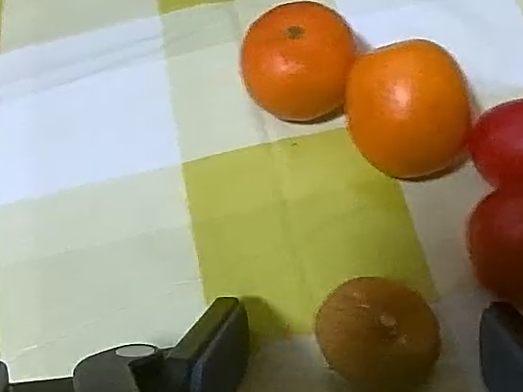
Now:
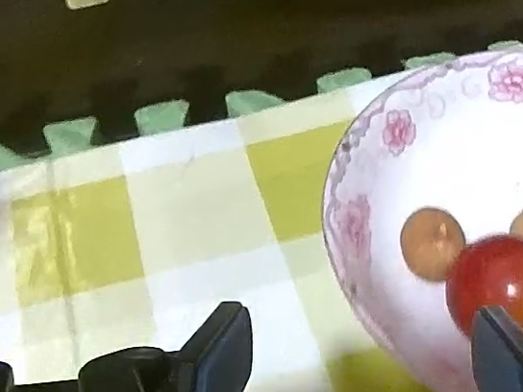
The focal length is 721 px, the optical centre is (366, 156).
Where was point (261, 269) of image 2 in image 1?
out of view
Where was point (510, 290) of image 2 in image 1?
out of view
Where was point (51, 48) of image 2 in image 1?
out of view
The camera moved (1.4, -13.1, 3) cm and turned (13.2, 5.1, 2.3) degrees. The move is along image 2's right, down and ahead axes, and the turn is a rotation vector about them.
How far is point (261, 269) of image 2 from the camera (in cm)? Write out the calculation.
In image 1: out of view, so can't triangulate
Estimated depth ≈ 28.6 cm
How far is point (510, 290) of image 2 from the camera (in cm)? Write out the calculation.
In image 1: out of view, so can't triangulate
Estimated depth ≈ 23.1 cm
